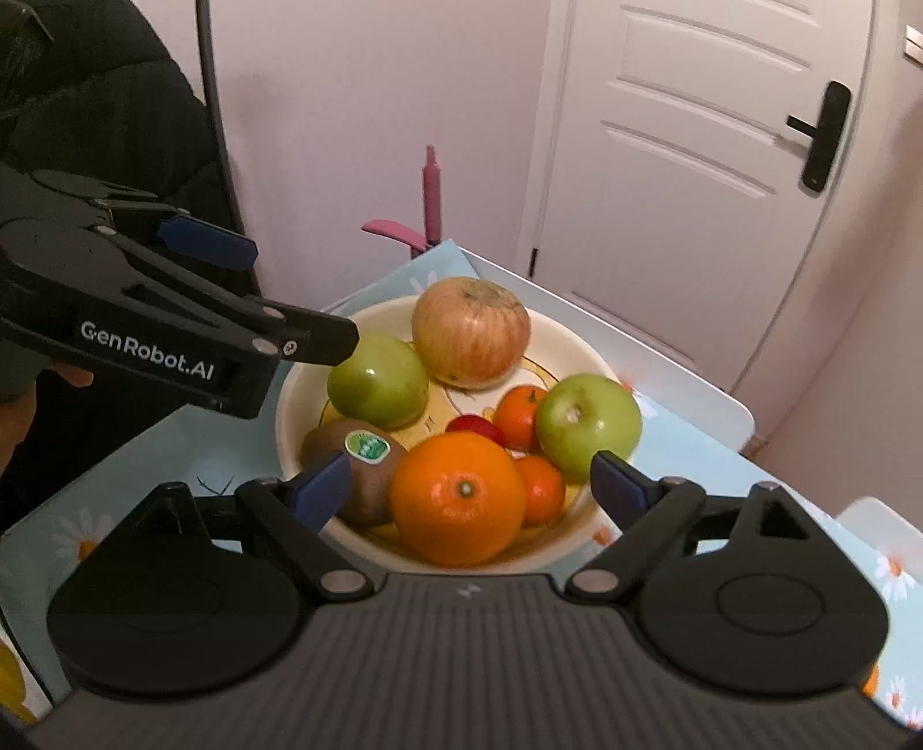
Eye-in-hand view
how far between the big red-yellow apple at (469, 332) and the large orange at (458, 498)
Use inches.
4.1
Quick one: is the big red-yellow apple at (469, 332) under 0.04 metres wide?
no
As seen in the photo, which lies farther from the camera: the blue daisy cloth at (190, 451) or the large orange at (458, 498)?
blue daisy cloth
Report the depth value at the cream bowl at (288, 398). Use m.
0.226
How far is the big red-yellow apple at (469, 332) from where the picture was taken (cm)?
23.9
